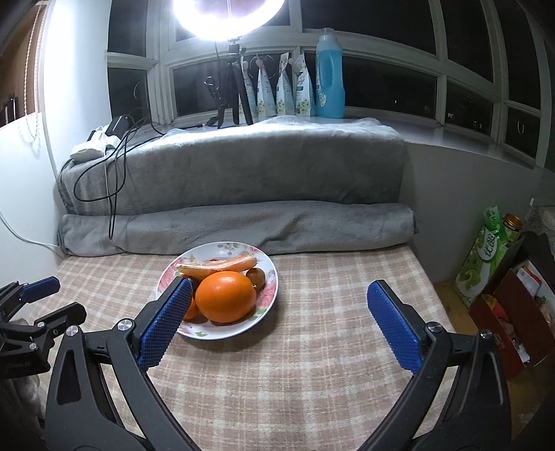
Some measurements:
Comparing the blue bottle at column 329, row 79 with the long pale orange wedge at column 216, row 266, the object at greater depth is the blue bottle.
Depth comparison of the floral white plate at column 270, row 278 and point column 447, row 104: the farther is point column 447, row 104.
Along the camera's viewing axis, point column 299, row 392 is 17.8 centimetres out.
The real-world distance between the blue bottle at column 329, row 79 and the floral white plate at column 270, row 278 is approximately 56.5 centimetres.
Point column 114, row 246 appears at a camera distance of 37.5 centimetres.
